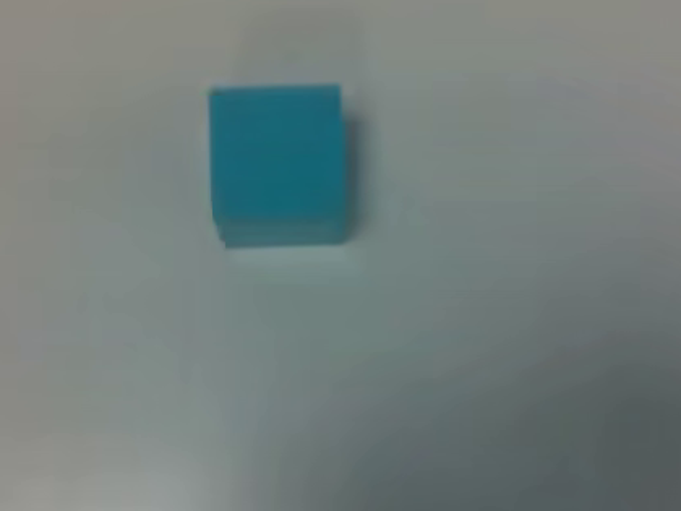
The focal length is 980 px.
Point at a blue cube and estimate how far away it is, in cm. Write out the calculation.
Location: (276, 137)
Edges: (276, 88), (281, 246)
Span in pixels = √((281 - 276)² + (246 - 88)²) = 158 px
True span ≈ 5.2 cm
Distance from the camera = focal length · true span / span in pixels = 980 · 5.2 / 158 = 32.3 cm
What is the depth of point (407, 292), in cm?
34.0
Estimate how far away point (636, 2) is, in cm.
36.7
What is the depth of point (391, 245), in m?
0.34
